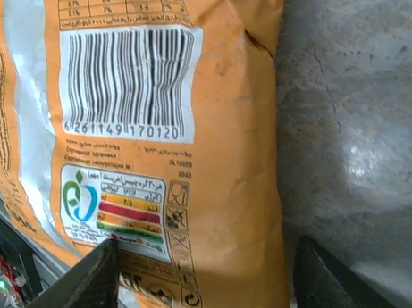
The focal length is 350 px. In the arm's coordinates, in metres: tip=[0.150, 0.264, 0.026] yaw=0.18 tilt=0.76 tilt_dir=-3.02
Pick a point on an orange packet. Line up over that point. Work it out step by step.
Orange packet: at (135, 48)
Spot straight below the gripper: (208, 256)
Error right in the image ≈ -0.022 m
Error up in the image ≈ 0.054 m
Image right, in the arm's axes = (cos(yaw), sin(yaw)) = (cos(0.18), sin(0.18)) = (0.984, 0.179)
Image up, in the arm's axes = (-sin(yaw), cos(yaw)) = (-0.179, 0.984)
Move = error right · image right + error up · image up = -0.022 · (0.984, 0.179) + 0.054 · (-0.179, 0.984) = (-0.031, 0.049) m
Goal = tip + move = (0.150, 0.264) + (-0.031, 0.049) = (0.119, 0.313) m
Distance to move = √((-0.031)² + 0.049²) = 0.058 m
Lined up already (within 0.02 m)? 0.058 ≥ 0.02, so no
